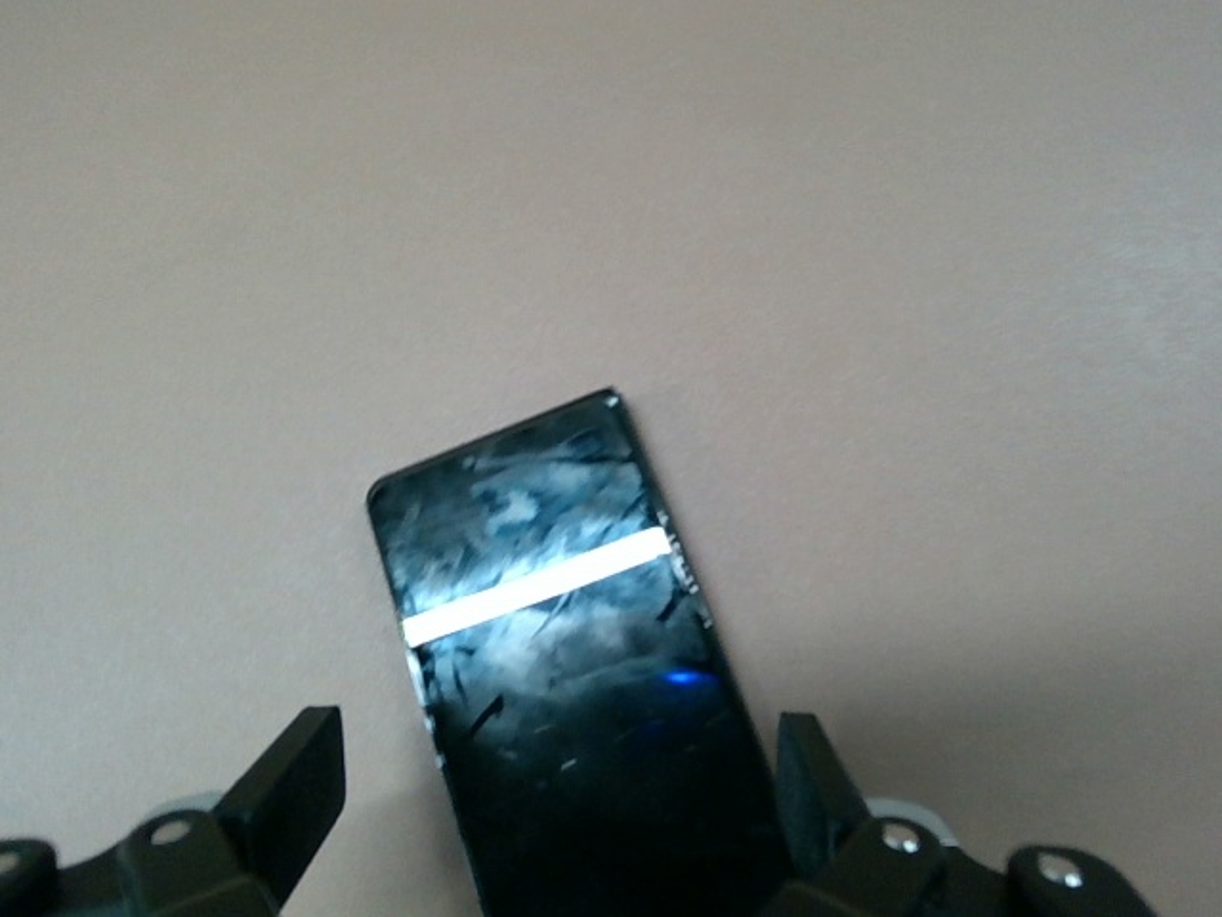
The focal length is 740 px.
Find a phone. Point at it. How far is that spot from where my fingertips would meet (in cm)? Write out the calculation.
Where the fingertips would meet: pixel (567, 730), depth ≈ 16.4 cm
Phone: pixel (604, 765), depth ≈ 17.3 cm
Ahead = object depth - fingertip depth = 17.3 - 16.4 = 0.9 cm
Right of the fingertips ≈ 0.8 cm
Down from the fingertips ≈ 1.2 cm
Total distance = √(ahead² + right² + down²) = √(0.9² + 0.8² + 1.2²) = 1.7 cm
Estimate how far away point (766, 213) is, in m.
0.212
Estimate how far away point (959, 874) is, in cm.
10.3
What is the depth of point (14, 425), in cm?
21.9
